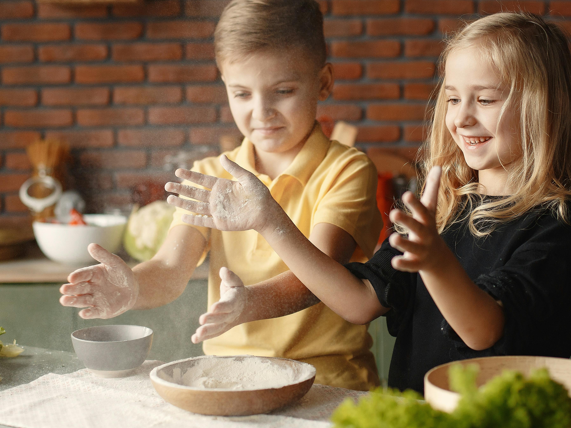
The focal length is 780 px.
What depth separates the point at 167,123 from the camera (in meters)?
2.56

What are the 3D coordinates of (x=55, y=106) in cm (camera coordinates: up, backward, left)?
(35, -259, 75)

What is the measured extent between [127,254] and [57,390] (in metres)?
1.11

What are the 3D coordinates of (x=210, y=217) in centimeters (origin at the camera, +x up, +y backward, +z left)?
(-1, -111, 11)

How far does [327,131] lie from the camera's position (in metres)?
2.13

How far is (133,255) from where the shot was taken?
2.13 metres

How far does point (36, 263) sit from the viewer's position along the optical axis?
2.20 metres

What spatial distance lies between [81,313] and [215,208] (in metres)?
0.24

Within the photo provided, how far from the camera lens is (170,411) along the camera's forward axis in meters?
0.96

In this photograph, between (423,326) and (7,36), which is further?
(7,36)

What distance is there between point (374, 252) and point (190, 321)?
13.7 inches

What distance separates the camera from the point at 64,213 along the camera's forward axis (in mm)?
2353

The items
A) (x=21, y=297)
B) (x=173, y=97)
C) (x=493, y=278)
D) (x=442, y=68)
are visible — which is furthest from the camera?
(x=173, y=97)

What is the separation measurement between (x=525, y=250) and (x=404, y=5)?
163 centimetres

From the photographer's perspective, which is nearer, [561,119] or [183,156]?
[561,119]

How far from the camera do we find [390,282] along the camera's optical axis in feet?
3.88

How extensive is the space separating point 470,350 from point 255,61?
0.55 metres

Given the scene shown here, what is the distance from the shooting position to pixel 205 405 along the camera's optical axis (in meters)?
0.92

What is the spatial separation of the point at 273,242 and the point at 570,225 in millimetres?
421

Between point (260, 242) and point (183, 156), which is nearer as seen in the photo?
point (260, 242)

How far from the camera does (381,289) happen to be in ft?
3.86

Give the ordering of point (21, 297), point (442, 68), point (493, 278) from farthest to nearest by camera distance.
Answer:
point (21, 297) > point (442, 68) > point (493, 278)

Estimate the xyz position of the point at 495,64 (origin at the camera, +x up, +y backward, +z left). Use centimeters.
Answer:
(22, -112, -31)
